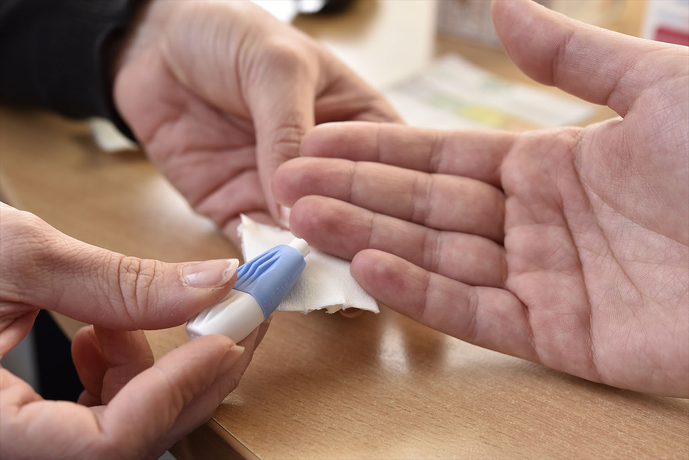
**Question:** Distance of the white gauze pad from the lens?
**Answer:** It's roughly 286 mm from the lens.

**Question:** Would you mind estimating how wide the lancing device located at (253, 293) is?
**Answer:** 18 mm

**Question:** Distance of the lancing device located at (253, 293) from the lens?
**Answer:** Somewhere near 260 mm.

